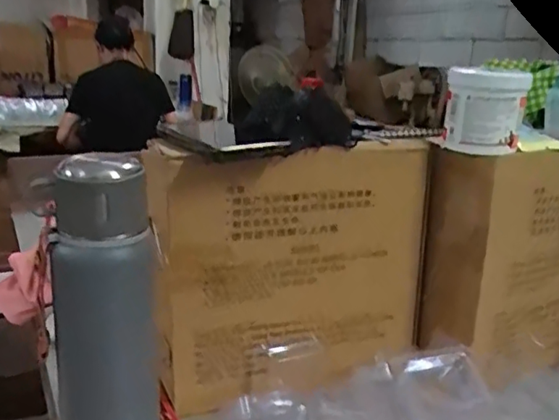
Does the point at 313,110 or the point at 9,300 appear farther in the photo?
the point at 9,300

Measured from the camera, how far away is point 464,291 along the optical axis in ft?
2.030

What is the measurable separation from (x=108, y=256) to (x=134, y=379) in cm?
21.1

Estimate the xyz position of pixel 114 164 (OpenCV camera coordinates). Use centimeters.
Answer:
(-12.7, -3.5, 44.7)

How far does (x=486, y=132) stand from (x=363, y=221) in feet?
0.490

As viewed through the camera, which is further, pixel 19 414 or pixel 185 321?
pixel 19 414

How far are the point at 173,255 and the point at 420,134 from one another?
297 millimetres

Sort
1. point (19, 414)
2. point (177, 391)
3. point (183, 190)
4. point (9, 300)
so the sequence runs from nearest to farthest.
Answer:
point (183, 190), point (177, 391), point (9, 300), point (19, 414)

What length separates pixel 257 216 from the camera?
56.4 centimetres

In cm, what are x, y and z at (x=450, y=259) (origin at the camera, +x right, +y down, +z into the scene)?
(18.6, 5.4, 63.0)

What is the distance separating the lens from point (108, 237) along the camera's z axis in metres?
0.438

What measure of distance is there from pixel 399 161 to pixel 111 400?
390mm

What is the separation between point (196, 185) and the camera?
52.9 centimetres

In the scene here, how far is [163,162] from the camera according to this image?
0.525m

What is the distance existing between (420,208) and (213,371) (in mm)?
279

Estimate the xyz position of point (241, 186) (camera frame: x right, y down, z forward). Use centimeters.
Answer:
(-3.6, -2.2, 54.9)

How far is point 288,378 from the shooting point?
0.629m

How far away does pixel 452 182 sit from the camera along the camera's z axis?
610mm

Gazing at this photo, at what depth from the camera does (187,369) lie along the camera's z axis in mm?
588

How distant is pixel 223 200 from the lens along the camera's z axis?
1.787 feet

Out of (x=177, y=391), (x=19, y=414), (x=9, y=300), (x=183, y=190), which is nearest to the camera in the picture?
(x=183, y=190)

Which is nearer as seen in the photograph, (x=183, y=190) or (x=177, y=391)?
(x=183, y=190)

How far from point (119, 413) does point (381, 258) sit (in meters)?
0.327
